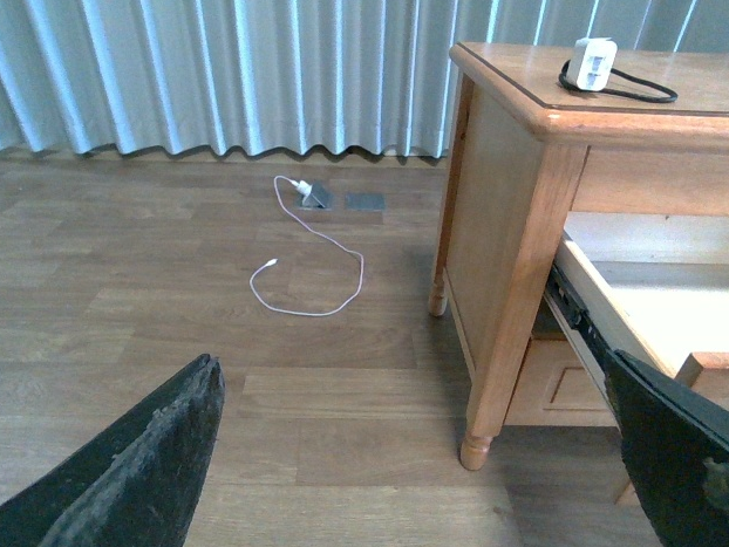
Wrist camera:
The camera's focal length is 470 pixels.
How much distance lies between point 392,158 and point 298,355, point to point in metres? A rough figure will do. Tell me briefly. About 1.2 m, straight-line.
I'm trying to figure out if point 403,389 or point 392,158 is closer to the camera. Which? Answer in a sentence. Point 403,389 is closer.
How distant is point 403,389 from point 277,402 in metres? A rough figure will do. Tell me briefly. Estimated: 0.2 m.
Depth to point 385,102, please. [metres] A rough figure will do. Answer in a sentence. Its depth is about 1.7 m.
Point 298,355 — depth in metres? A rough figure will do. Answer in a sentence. I'd estimate 0.9 m.
